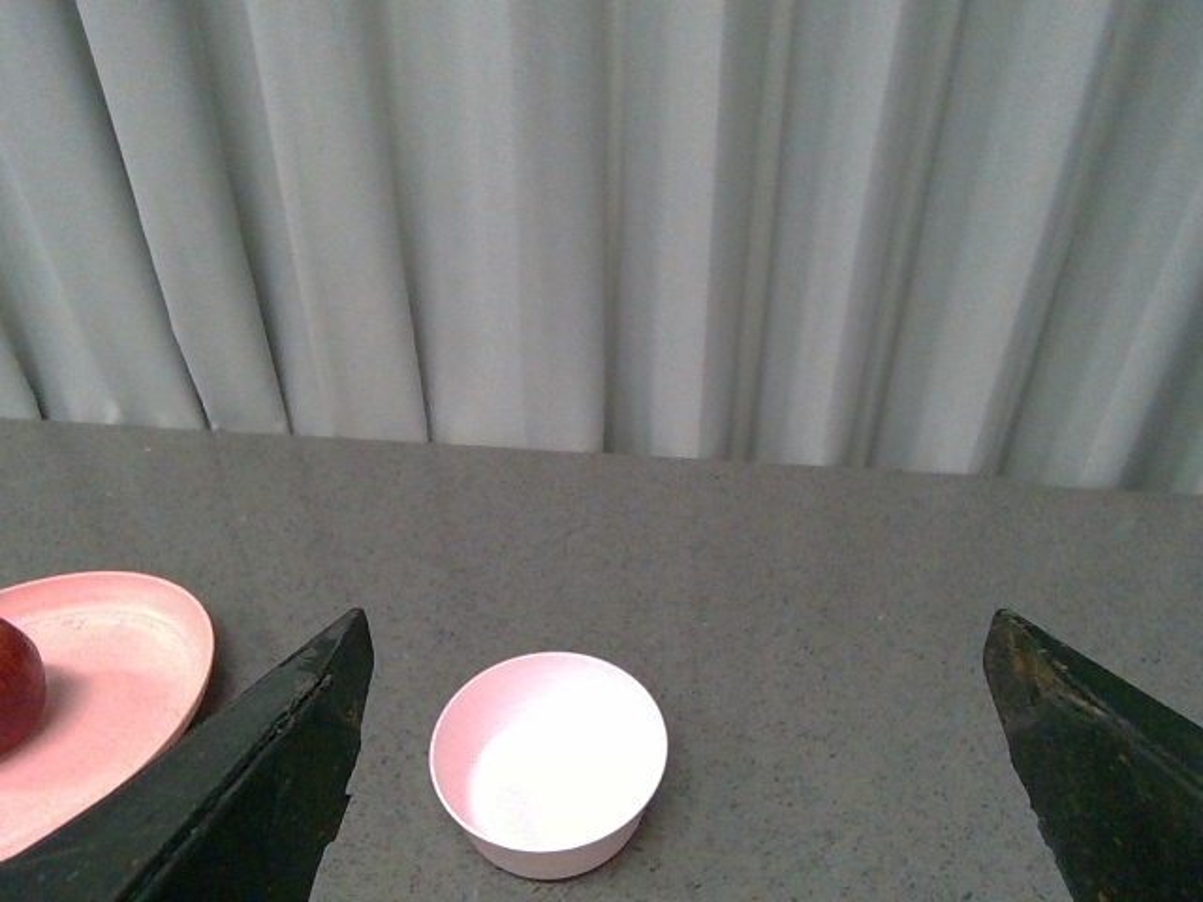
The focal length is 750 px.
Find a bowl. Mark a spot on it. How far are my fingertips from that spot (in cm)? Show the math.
Where the fingertips would meet: at (661, 628), depth ≈ 10.0 cm
Bowl: at (549, 762), depth ≈ 42.4 cm
Forward = object depth - fingertip depth = 42.4 - 10.0 = 32.4 cm
Right of the fingertips ≈ -3.8 cm
Down from the fingertips ≈ 14.9 cm
Distance = √(forward² + right² + down²) = √(32.4² + (-3.8)² + 14.9²) = 35.9 cm
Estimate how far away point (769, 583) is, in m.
0.561
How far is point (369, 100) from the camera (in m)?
0.576
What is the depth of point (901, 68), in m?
0.551
